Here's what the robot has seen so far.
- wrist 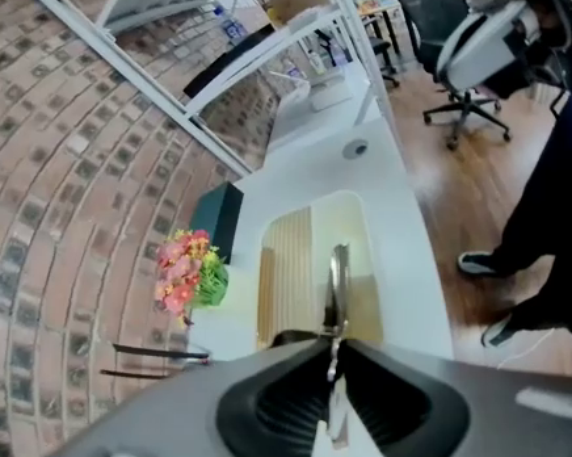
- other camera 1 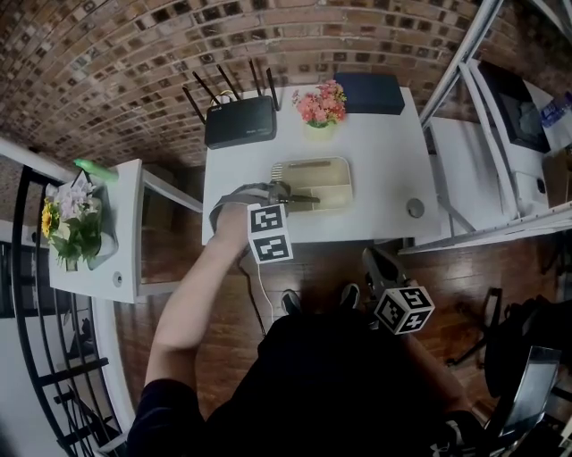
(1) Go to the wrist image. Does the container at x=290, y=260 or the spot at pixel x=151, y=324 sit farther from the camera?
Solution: spot at pixel x=151, y=324
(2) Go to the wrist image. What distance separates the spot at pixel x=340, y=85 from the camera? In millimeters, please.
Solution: 764
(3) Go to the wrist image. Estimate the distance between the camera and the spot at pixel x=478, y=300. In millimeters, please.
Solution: 595
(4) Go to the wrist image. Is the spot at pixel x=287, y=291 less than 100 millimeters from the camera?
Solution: No
